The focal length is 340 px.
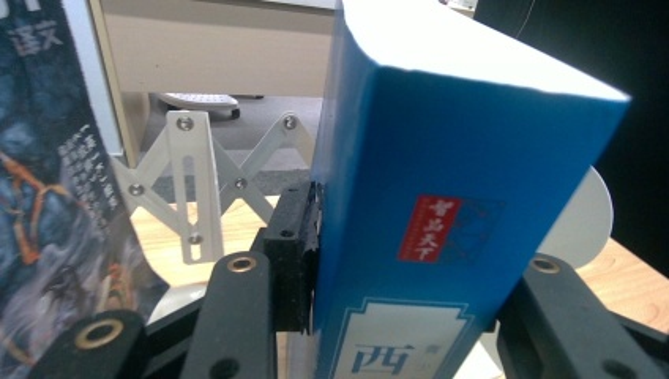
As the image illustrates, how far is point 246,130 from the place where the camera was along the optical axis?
6.003 feet

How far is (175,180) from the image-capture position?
0.765 feet

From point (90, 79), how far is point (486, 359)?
4.688ft

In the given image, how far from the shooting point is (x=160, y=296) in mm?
268

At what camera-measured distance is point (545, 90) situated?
4.3 centimetres

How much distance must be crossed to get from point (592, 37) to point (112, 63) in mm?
1603

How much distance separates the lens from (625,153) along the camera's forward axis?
102.4 centimetres

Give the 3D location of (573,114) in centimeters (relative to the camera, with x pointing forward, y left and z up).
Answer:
(4.5, -3.1, 1.0)

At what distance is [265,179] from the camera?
4.908 ft

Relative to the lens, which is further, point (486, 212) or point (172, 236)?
point (172, 236)

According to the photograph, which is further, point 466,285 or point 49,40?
point 49,40

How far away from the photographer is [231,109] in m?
1.879

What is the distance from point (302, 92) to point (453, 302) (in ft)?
4.811

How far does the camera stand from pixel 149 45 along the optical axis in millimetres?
1181

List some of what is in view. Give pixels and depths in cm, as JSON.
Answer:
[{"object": "thick blue book", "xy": [442, 182], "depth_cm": 5.0}, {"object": "dark illustrated book", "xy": [48, 206], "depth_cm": 15.5}]

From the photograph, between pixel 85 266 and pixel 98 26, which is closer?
pixel 85 266

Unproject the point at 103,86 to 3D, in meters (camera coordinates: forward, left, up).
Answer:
(1.205, 0.825, 0.366)

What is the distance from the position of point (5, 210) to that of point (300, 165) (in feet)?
4.938
